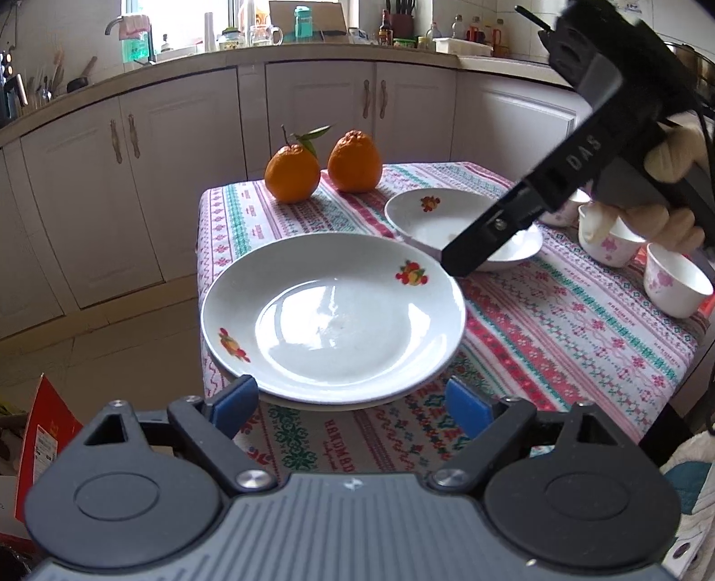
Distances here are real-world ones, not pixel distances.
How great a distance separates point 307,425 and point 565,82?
1.051m

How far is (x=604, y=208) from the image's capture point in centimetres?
15.7

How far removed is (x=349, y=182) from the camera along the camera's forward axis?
468 millimetres

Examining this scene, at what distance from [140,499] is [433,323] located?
0.203m

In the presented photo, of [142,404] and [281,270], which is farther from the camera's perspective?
[142,404]

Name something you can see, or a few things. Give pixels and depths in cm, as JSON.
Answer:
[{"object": "patterned cloth", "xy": [560, 322], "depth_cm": 26.4}]

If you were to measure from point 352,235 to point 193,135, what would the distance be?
868mm

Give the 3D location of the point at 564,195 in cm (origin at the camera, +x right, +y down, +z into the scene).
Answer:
(8.5, -4.0, 11.6)

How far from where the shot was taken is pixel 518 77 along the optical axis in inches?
34.05

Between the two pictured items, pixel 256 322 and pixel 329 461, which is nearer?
pixel 329 461

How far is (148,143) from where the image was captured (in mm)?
801

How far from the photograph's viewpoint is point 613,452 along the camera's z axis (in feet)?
0.175

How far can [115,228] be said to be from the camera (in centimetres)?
88.0

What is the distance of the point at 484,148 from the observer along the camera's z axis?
1.140 m

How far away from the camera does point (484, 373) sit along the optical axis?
22.1cm

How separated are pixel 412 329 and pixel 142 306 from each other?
1180mm

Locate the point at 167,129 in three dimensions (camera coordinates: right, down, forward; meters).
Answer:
(-0.567, -0.488, 0.809)

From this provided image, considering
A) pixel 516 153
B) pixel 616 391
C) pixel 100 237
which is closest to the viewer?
pixel 616 391
